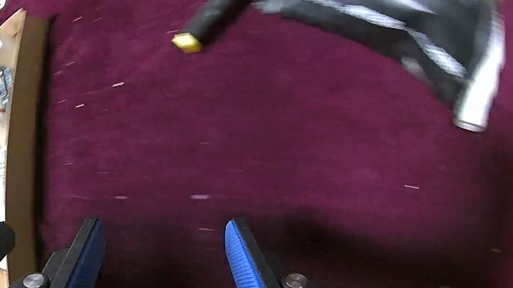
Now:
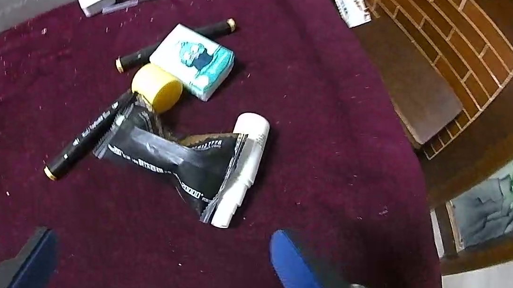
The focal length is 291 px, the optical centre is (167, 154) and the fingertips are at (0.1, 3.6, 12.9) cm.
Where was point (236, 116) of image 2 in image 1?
out of view
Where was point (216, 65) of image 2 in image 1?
out of view
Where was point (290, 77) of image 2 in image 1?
out of view
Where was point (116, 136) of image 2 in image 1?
out of view
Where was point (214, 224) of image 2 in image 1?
[465, 119]
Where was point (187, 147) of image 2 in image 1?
out of view
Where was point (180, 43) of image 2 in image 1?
out of view
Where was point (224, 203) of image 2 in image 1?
[476, 89]
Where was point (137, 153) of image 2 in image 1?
out of view
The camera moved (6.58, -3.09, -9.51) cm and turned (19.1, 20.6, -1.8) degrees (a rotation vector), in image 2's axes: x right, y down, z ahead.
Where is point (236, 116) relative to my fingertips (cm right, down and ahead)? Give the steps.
In image 1: out of view, so can't triangulate
Estimated depth ≈ 27.1 cm
Right of the camera ≈ 6.6 cm
Down from the camera ≈ -3.6 cm
Offset = (right, down, depth) − fingertips = (6.6, -3.6, 27.1) − (0.1, 3.6, 12.9) = (6.5, -7.2, 14.2) cm
Is that point where the fingertips would close? no
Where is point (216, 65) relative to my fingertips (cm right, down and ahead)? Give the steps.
In image 1: out of view, so can't triangulate
Estimated depth ≈ 27.2 cm
Right of the camera ≈ 4.8 cm
Down from the camera ≈ -8.7 cm
Offset = (right, down, depth) − fingertips = (4.8, -8.7, 27.2) − (0.1, 3.6, 12.9) = (4.7, -12.3, 14.3) cm
Is that point where the fingertips would close? no
